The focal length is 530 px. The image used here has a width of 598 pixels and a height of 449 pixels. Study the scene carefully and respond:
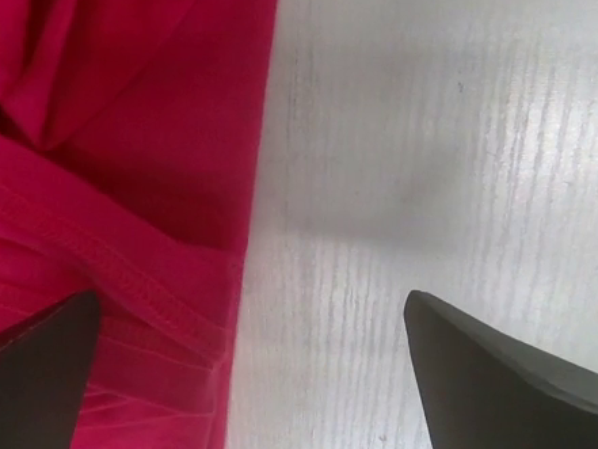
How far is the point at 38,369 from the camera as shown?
104 millimetres

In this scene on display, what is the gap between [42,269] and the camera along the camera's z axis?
153 millimetres

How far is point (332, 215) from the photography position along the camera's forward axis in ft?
0.582

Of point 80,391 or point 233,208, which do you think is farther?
point 233,208

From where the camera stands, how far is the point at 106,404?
16.5cm

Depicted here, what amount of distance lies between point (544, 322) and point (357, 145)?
0.283 feet

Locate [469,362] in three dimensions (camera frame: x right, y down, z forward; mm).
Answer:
(34, 28, 108)

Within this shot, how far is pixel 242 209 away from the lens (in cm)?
17.4

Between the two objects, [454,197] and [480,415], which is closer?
[480,415]

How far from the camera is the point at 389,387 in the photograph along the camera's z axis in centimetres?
19.5

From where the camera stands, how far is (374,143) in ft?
0.554

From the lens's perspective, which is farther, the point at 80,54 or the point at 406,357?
the point at 406,357

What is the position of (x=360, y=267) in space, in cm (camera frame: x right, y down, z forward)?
(2.1, 1.4, 18.2)

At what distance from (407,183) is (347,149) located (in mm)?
22

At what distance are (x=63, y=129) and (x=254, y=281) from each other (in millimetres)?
82

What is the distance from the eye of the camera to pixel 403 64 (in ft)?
0.528

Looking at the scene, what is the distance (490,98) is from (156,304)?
0.388 feet

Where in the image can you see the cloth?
[21, 115]
